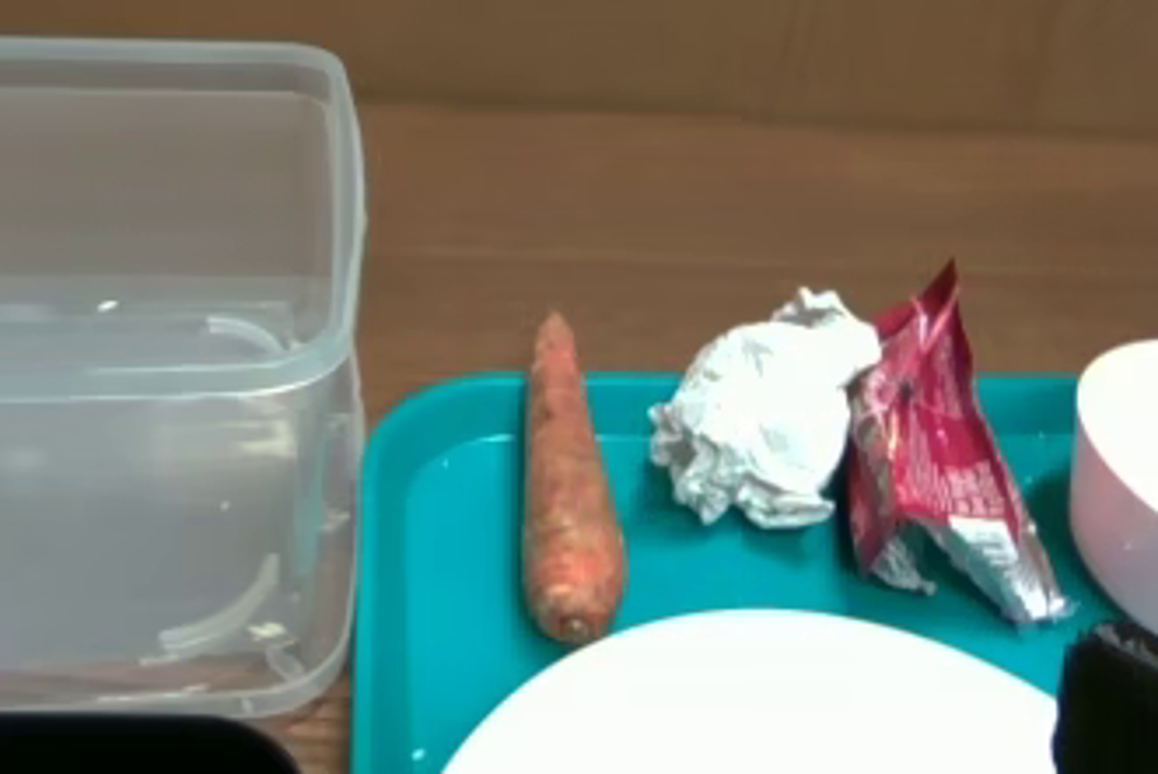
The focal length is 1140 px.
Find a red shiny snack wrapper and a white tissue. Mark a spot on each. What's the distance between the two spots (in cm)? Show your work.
Red shiny snack wrapper: pixel (925, 485), depth ≈ 33.4 cm
White tissue: pixel (746, 432), depth ≈ 33.6 cm
Gap across the image ≈ 5.5 cm
Depth gap = 33.6 - 33.4 = 0.2 cm
Distance = sqrt(gap across the image^2 + depth gap^2) = sqrt(5.5^2 + 0.2^2) = 5.5 cm
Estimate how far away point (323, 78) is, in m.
0.36
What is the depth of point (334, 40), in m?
0.60
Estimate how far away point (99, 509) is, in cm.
24.7
